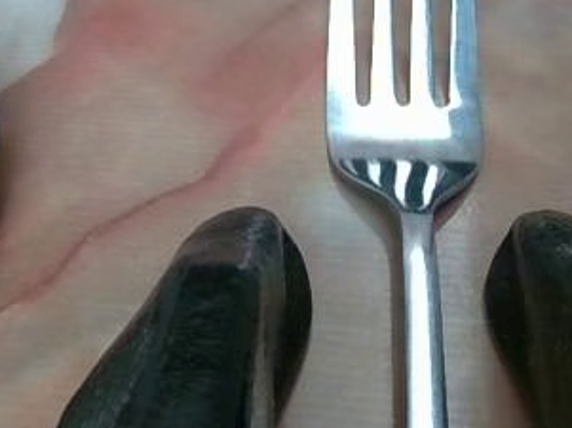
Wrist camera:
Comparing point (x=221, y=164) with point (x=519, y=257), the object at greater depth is point (x=221, y=164).
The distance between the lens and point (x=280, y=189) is 122 millimeters.
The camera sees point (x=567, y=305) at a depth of 78 millimeters.
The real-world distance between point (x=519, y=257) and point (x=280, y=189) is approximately 42 millimeters.
